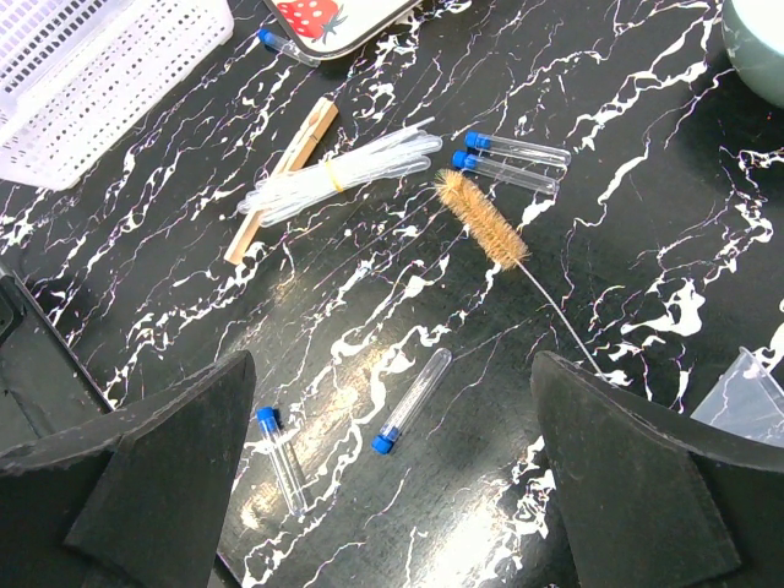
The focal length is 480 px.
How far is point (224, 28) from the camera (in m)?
0.519
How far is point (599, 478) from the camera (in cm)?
9.9
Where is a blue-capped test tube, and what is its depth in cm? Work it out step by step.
Pixel: (429, 379)
Endpoints: (378, 451), (449, 350)
Size in the image = sqrt((449 - 378)^2 + (451 - 350)^2) = 123 px
Physical size ≈ 8.8 cm
Distance from the camera = focal length * physical size / size in the image = 480 * 8.8 / 123 = 34.3 cm
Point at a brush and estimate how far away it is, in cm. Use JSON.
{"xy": [461, 195], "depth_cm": 37.1}
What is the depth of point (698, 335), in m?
0.311
